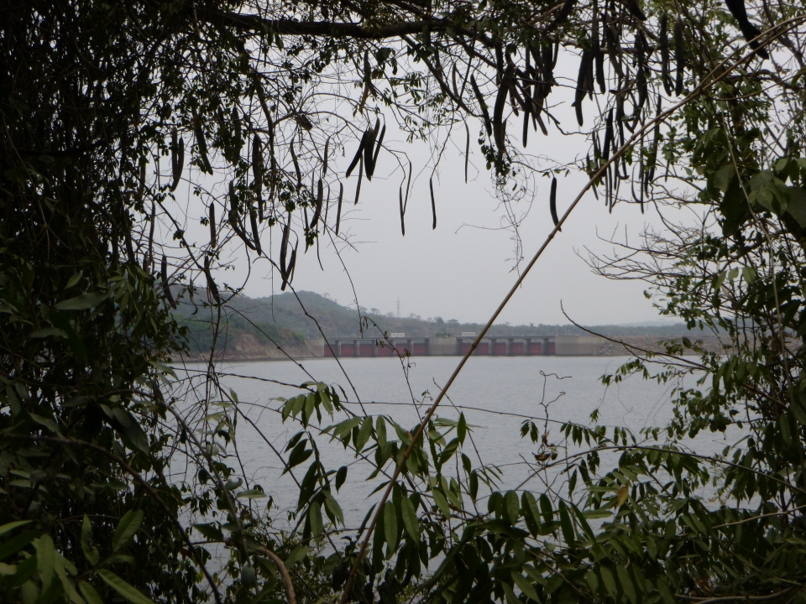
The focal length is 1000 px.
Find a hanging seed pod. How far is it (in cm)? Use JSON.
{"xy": [500, 110], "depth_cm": 222.8}
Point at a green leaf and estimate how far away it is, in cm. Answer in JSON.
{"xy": [82, 301], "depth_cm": 145.7}
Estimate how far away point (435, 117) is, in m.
2.582
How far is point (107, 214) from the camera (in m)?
2.161
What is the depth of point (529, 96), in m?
2.267
